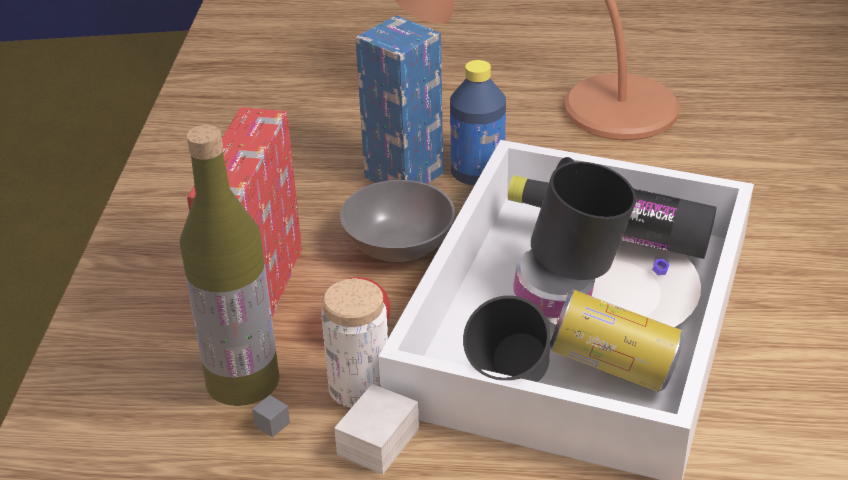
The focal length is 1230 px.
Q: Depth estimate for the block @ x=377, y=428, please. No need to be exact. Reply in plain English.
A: Approximately 4 feet.
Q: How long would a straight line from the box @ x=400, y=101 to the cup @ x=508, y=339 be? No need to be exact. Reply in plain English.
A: I'd say 1 foot.
